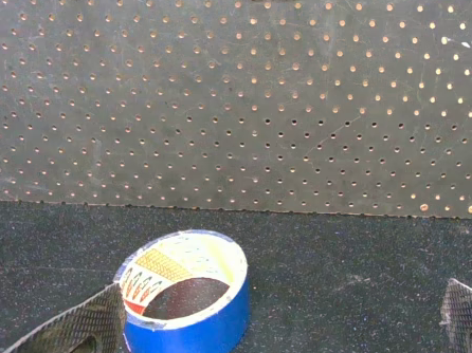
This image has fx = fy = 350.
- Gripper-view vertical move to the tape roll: down
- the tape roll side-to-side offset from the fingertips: left by 0.059 metres
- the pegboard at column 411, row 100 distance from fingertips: 0.267 metres
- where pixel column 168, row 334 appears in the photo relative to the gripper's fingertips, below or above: below
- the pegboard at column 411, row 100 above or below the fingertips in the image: above
